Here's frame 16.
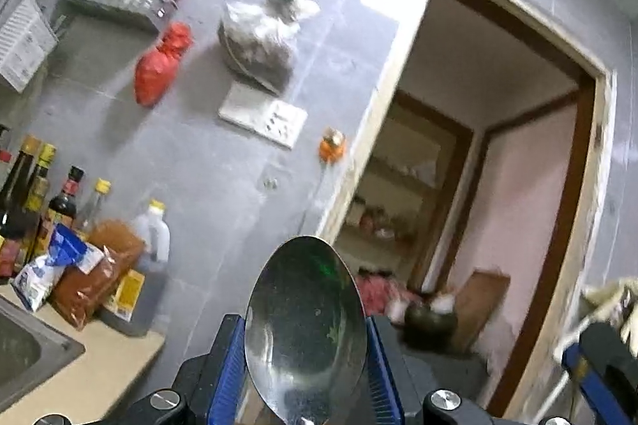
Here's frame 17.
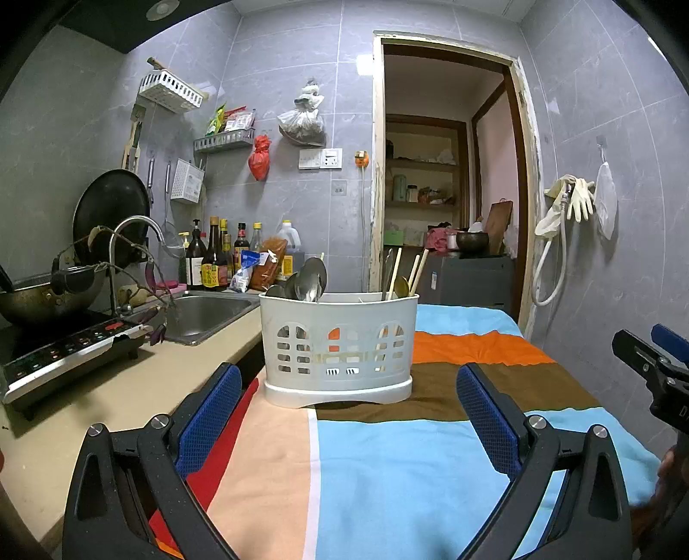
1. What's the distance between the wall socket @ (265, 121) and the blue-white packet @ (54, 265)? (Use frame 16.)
503 mm
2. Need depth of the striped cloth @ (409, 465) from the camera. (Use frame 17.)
189 mm
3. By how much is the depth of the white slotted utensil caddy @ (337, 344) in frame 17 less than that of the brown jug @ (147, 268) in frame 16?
396 mm
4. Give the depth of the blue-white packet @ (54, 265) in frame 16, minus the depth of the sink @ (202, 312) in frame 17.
-217 mm
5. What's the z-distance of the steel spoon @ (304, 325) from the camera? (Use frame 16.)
116 mm
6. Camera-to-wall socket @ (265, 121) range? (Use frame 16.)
794 mm
